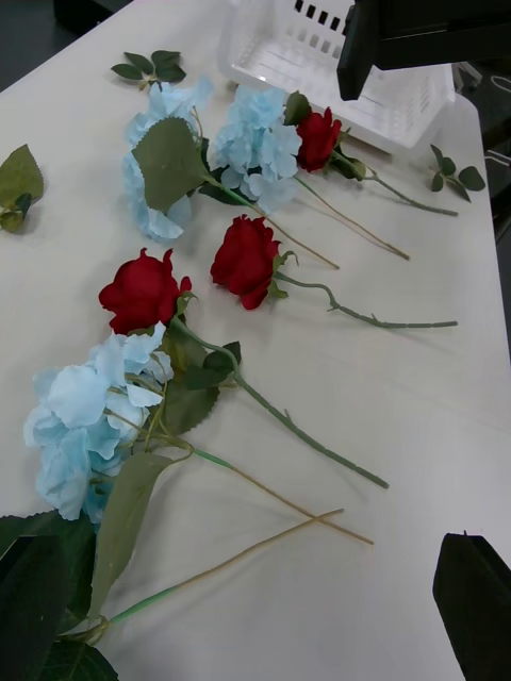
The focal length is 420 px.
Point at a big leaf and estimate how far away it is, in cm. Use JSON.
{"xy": [125, 512], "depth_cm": 26.2}
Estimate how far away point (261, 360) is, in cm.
42.4
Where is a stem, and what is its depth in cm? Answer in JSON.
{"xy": [334, 303], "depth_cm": 48.5}
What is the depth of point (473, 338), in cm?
53.9
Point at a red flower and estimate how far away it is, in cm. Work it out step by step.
Location: (144, 292)
Edge pixels: (125, 263), (162, 322)
Apparent size = √((162 - 125)² + (322 - 263)²) = 70 px
Actual size ≈ 5.8 cm
Distance = focal length · actual size / apparent size = 420 · 5.8 / 70 = 34.8 cm
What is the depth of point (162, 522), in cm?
32.0
